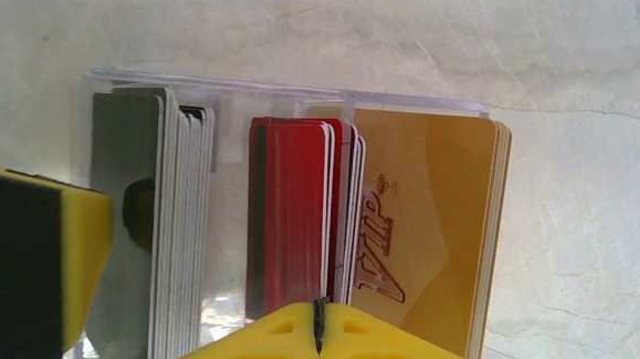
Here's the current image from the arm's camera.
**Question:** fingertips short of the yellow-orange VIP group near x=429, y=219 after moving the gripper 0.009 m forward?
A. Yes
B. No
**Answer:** A

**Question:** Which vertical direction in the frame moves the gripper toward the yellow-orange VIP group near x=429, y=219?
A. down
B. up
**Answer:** B

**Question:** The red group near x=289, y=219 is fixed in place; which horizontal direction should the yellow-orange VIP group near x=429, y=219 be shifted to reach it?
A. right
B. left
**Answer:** B

